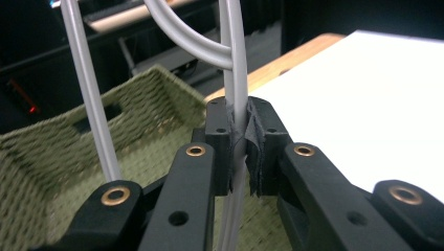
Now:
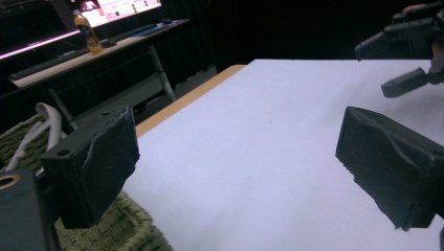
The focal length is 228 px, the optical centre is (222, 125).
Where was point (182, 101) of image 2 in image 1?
[272, 68]
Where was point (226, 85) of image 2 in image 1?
[326, 57]
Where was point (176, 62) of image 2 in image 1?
hidden
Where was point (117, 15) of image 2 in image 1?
out of view
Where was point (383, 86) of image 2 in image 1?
out of view
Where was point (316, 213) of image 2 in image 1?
out of view
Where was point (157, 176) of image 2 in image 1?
hidden
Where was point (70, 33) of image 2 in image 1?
out of view
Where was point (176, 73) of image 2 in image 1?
hidden
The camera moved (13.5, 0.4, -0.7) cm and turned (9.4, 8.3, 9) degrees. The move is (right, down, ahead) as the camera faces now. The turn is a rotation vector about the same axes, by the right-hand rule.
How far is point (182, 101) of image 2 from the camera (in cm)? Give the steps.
Same point in image 1: (272, 68)
Lens distortion: small
Corrected for the turn = (272, 68) rotated by (-9.4, -8.3, -9) degrees = (231, 103)
Disparity in x = 231 - 182 = 49 px
Pixels from centre = 231 - 222 = 9 px
Depth = (focal length * move right - pixels from centre * move ahead) / disparity = (228 * 13.5 - 9 * (-0.7)) / 49 = (3078 - (-6.3)) / 49 = 3084.3 / 49 = 62.9 cm
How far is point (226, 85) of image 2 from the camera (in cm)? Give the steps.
Same point in image 1: (326, 57)
Lens distortion: small
Corrected for the turn = (326, 57) rotated by (-9.4, -8.3, -9) degrees = (277, 87)
Disparity in x = 277 - 226 = 51 px
Pixels from centre = 277 - 222 = 55 px
Depth = (focal length * move right - pixels from centre * move ahead) / disparity = (228 * 13.5 - 55 * (-0.7)) / 51 = (3078 - (-38.5)) / 51 = 3116.5 / 51 = 61.1 cm
